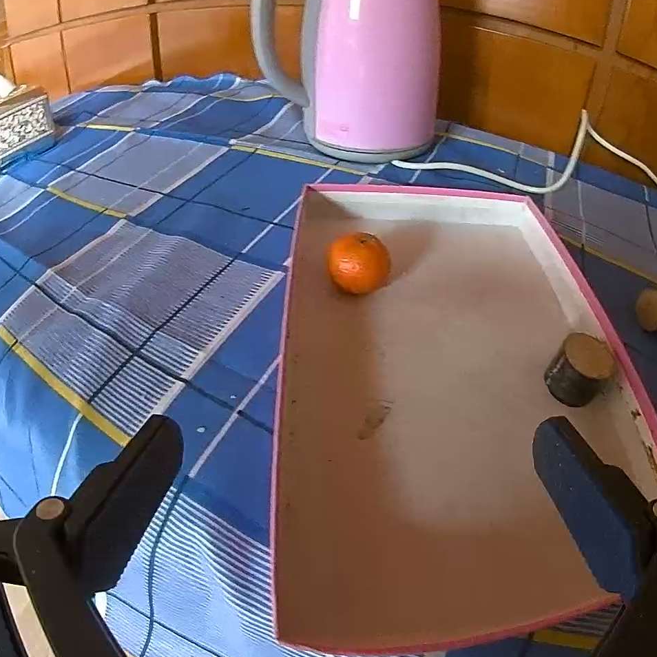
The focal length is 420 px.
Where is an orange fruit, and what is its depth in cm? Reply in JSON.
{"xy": [358, 262], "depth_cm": 25.3}
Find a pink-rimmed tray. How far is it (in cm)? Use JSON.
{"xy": [419, 529], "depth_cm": 16.4}
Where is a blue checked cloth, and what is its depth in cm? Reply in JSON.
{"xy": [105, 287], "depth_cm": 26.7}
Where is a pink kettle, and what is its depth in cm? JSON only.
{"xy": [369, 57], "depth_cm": 35.1}
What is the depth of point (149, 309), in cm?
25.4
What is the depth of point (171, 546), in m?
0.15
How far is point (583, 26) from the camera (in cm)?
39.3
